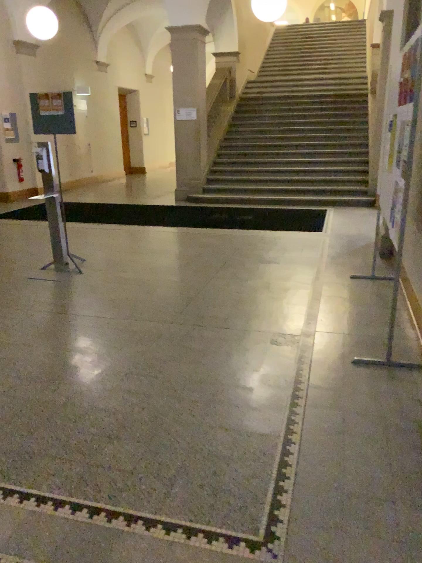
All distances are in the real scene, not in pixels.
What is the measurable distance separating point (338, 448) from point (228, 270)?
2.86 metres

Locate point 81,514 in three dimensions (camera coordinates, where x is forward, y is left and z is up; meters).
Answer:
(1.83, 0.51, -0.94)

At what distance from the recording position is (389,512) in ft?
5.94

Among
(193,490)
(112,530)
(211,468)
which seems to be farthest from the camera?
(211,468)

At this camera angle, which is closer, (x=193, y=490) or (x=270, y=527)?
(x=270, y=527)

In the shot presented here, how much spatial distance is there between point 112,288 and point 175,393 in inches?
78.3

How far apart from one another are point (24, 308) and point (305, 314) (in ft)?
7.78

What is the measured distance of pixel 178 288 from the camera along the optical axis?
4395 millimetres

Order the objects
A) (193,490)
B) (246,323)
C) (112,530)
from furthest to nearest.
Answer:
(246,323) → (193,490) → (112,530)

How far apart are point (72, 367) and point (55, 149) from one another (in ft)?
8.98

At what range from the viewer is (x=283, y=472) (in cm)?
203

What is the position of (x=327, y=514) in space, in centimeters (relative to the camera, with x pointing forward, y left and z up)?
(181, -46, -93)

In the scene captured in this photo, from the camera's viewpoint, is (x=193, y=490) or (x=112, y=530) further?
(x=193, y=490)

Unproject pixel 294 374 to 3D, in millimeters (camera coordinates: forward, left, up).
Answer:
(2850, -518, -604)

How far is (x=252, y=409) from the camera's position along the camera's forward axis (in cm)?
250

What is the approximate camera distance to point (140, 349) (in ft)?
10.5

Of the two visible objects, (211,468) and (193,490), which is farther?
(211,468)

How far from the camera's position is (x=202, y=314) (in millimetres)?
3779

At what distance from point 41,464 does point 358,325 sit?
2387mm

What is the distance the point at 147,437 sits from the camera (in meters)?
2.29

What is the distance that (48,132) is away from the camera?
477 cm

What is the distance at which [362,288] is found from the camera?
4.29 m

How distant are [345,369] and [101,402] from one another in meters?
1.48
